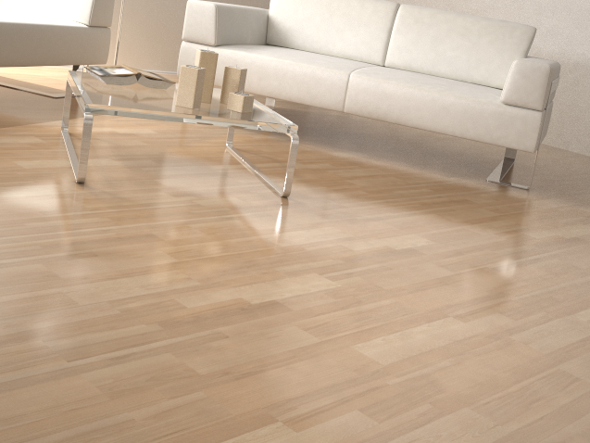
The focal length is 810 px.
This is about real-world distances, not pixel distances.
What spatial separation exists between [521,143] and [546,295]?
1403mm

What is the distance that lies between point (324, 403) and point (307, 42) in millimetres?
3177

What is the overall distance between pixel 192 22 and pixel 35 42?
0.76m

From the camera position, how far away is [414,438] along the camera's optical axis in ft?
4.50

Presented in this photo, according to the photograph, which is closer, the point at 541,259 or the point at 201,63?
the point at 541,259

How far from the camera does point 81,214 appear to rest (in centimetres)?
225

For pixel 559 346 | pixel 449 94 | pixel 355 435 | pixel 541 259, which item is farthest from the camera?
pixel 449 94

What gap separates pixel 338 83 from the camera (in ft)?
12.2

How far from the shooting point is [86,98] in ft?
8.44

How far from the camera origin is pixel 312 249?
227 cm

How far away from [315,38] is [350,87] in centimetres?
76

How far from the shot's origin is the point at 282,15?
438cm

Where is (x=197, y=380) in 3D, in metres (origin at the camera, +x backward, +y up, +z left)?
(-1.45, -0.27, 0.17)

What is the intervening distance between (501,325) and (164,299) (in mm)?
787

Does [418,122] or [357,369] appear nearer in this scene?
[357,369]

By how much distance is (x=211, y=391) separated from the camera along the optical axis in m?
1.42

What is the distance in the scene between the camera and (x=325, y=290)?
1976mm

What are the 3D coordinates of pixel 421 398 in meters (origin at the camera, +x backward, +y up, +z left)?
(-1.51, -0.32, -0.23)

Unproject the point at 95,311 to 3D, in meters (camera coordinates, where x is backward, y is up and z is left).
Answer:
(-1.66, -0.18, 0.39)

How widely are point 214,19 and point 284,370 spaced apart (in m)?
2.66

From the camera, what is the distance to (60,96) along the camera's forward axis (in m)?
4.00

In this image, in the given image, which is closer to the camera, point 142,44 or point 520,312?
point 520,312

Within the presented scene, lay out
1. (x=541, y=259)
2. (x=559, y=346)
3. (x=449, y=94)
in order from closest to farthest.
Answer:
(x=559, y=346)
(x=541, y=259)
(x=449, y=94)
